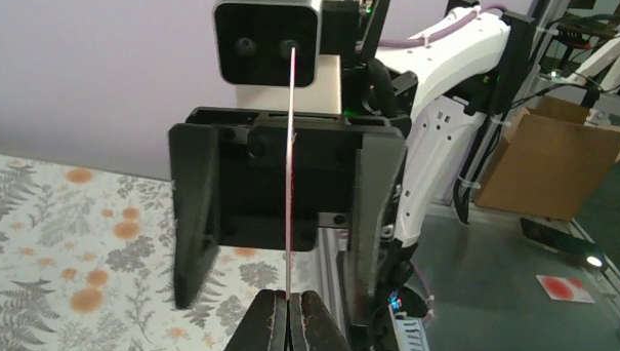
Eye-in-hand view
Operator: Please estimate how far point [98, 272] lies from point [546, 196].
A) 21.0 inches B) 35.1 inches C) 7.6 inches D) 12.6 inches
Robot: B
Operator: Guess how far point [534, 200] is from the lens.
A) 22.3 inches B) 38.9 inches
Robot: B
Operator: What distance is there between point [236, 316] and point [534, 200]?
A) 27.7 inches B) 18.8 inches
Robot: A
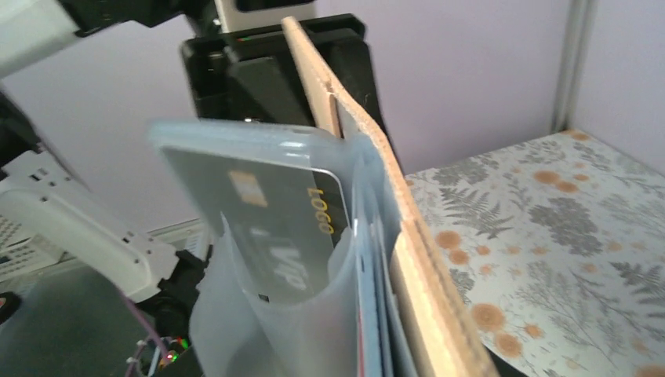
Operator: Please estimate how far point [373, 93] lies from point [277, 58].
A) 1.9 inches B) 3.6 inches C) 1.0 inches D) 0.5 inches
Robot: A
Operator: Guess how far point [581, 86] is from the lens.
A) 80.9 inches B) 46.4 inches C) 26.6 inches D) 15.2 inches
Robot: C
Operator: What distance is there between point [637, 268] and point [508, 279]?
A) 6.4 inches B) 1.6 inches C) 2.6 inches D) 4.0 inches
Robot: A
